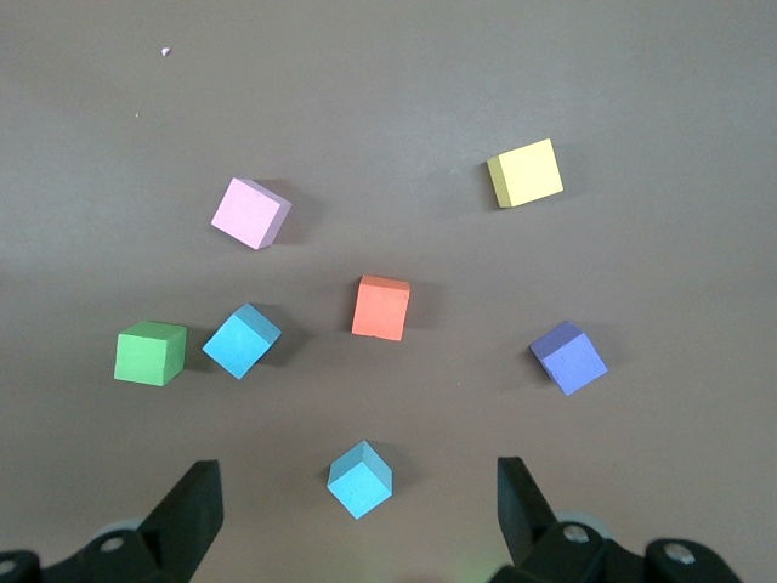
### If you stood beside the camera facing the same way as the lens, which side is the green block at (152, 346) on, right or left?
Left.

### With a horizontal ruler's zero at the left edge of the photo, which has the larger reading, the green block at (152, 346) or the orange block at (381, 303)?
The orange block.

